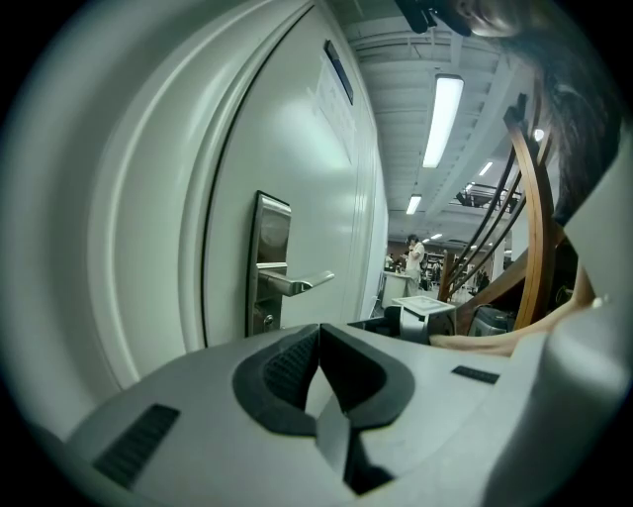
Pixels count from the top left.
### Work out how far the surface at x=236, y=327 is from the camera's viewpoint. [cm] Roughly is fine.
About 18 centimeters.

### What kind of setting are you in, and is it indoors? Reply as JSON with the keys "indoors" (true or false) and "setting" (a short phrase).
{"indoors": true, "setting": "large open room with a high white ceiling"}

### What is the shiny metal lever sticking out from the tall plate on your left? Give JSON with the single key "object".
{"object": "door handle"}

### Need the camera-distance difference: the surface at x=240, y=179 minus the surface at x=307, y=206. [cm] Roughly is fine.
Approximately -14 centimeters.

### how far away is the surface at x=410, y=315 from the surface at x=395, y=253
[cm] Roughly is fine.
420 centimeters or so.

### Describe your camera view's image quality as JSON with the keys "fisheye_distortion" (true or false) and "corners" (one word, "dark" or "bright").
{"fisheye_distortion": true, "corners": "dark"}

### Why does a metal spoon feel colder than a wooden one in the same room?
Metal conducts heat away from your hand faster than wood does.

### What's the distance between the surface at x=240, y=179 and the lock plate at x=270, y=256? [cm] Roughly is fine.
Around 11 centimeters.

